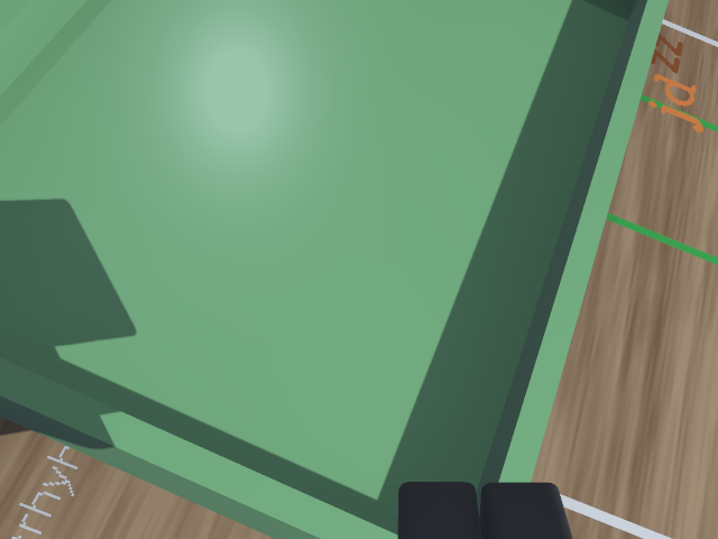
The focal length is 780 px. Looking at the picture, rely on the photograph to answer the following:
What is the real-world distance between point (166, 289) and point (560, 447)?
4.26 inches

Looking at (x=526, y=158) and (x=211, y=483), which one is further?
(x=526, y=158)

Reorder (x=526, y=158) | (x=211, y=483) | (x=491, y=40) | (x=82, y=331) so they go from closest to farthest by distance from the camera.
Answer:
(x=211, y=483) → (x=82, y=331) → (x=526, y=158) → (x=491, y=40)

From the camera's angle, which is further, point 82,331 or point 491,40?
point 491,40

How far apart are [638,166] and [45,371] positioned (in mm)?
184

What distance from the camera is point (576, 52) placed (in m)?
0.263

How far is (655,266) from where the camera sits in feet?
0.756

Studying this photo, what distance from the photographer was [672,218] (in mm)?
240

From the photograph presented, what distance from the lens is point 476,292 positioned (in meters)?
0.212

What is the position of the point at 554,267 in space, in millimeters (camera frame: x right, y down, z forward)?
(54, 0, 212)

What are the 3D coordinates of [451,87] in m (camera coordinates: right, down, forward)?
(0.029, -0.058, 0.246)

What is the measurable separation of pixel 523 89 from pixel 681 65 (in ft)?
0.224

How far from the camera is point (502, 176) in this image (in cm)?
23.2

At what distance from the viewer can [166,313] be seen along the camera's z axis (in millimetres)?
195

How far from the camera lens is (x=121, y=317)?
0.631 feet

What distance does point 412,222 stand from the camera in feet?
0.719

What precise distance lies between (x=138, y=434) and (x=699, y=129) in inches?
8.12
